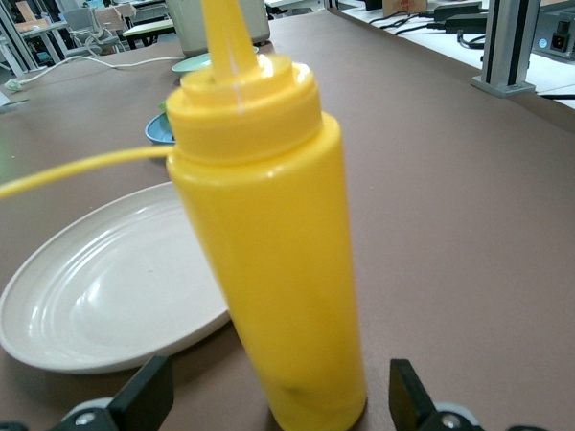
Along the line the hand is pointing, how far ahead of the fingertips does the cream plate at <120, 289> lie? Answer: Something like 0.103 meters.
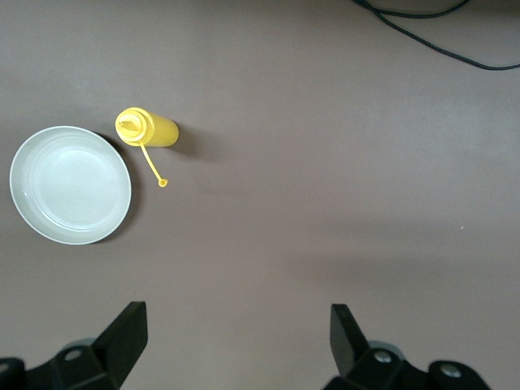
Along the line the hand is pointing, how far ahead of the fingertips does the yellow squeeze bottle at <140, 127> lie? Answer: Something like 0.241 meters.
